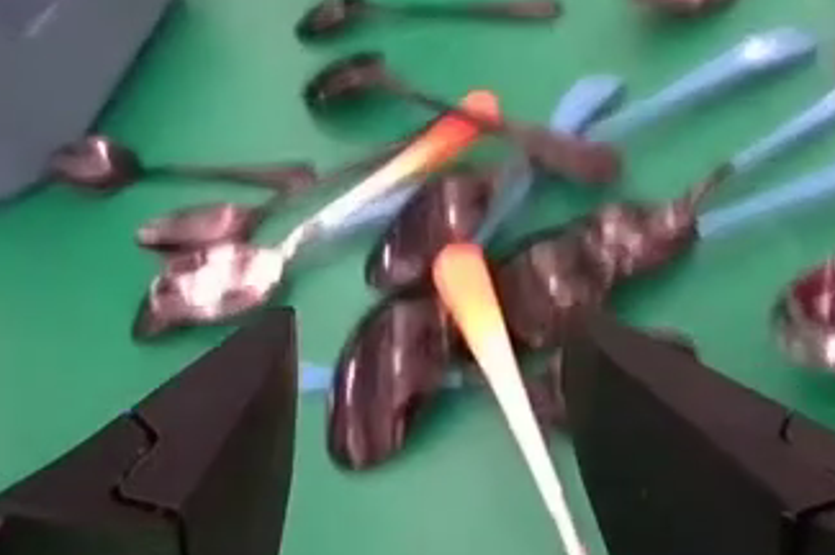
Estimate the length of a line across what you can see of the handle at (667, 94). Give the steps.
Physical size: about 9.0 cm
Edge pixels: (592, 127), (807, 36)
Apparent size = sqrt((807 - 592)^2 + (127 - 36)^2) = 233 px
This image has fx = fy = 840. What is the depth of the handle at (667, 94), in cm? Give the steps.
Depth = focal length * physical size / apparent size = 840 * 9.0 / 233 = 32.4 cm
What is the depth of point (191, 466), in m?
0.065
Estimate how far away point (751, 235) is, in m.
0.274
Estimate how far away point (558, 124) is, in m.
0.342
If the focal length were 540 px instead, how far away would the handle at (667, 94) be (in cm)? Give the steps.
Depth = focal length * physical size / apparent size = 540 * 9.0 / 233 = 20.9 cm
